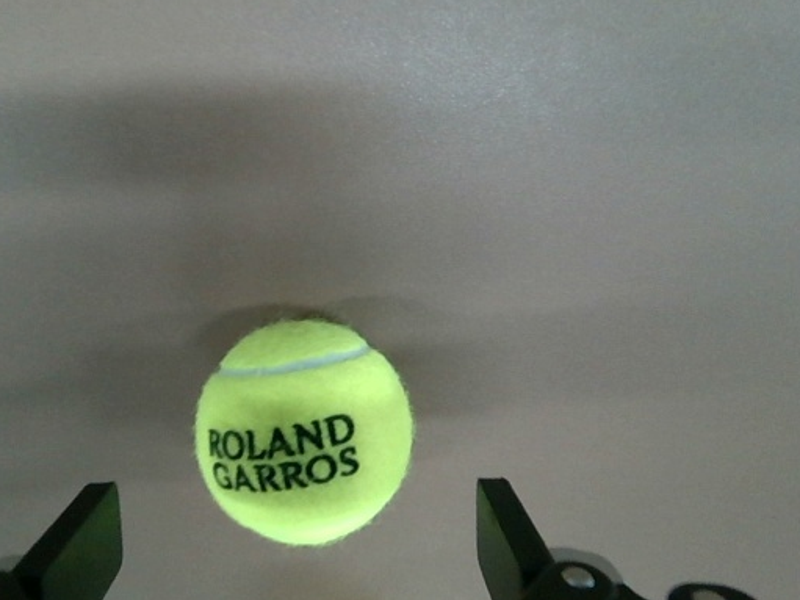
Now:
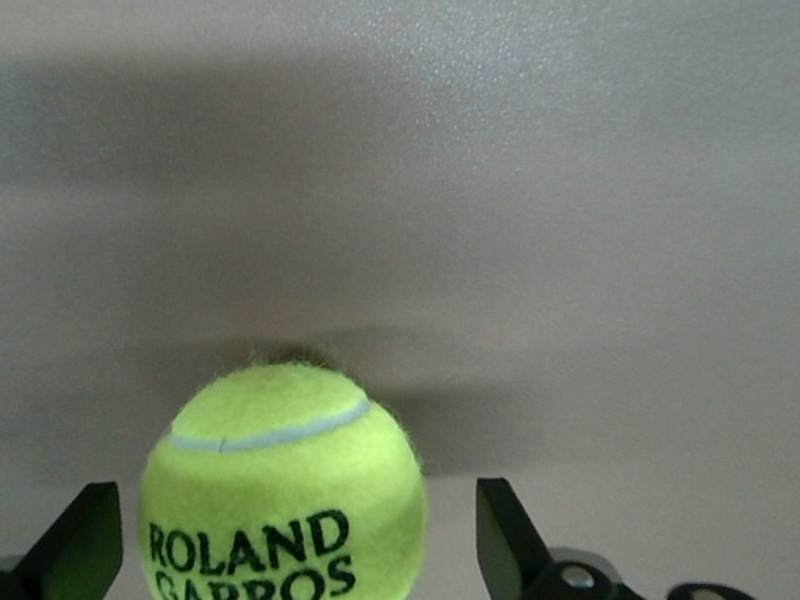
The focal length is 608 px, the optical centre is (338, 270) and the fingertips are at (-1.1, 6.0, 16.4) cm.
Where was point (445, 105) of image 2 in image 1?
[427, 125]
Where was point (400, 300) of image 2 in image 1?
[395, 273]
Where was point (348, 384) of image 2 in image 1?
[353, 334]
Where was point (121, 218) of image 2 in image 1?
[156, 215]
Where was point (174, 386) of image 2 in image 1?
[215, 342]
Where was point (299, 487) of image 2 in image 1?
[318, 398]
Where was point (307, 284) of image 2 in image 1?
[321, 261]
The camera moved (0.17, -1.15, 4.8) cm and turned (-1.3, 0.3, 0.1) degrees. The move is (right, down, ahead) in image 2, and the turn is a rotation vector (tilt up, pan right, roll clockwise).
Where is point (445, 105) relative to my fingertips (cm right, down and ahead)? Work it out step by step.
In image 1: (427, 125)
Lens distortion: small
Corrected for the turn = (427, 125) rotated by (1.3, -0.3, -0.1) degrees = (424, 110)
Disparity in x = 424 - 445 = -21 px
Pixels from centre = 424 - 338 = 86 px
Depth = (focal length × move right - pixels from centre × move ahead) / disparity = (608 × 0.17 - 86 × 4.8) / (-21) = (103.36 - 412.8) / (-21) = -309.44 / (-21) = 14.7 cm
Right of the camera = (x - centre x) × depth / focal length = (445 - 338) × 14.7 / 608 = 2.6 cm
Down from the camera = (y - centre y) × depth / focal length = (105 - 270) × 14.7 / 608 = -4.0 cm
From the fingertips = (right, down, depth) - fingertips = (2.6, -4.0, 14.7) - (-1.1, 6.0, 16.4) = (3.7, -10.0, -1.7) cm
Between the fingers? no
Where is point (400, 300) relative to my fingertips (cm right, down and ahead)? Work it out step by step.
In image 1: (395, 273)
Lens distortion: small
Corrected for the turn = (395, 273) rotated by (1.3, -0.3, -0.1) degrees = (392, 259)
Disparity in y = 259 - 300 = -41 px
Pixels from centre = 259 - 270 = -11 px
Depth = (focal length × move down - pixels from centre × move ahead) / disparity = (608 × (-1.15) - (-11) × 4.8) / (-41) = (-699.2 - (-52.8)) / (-41) = -646.4 / (-41) = 15.8 cm
Right of the camera = (x - centre x) × depth / focal length = (400 - 338) × 15.8 / 608 = 1.6 cm
Down from the camera = (y - centre y) × depth / focal length = (300 - 270) × 15.8 / 608 = 0.8 cm
From the fingertips = (right, down, depth) - fingertips = (1.6, 0.8, 15.8) - (-1.1, 6.0, 16.4) = (2.7, -5.2, -0.6) cm
Between the fingers? no
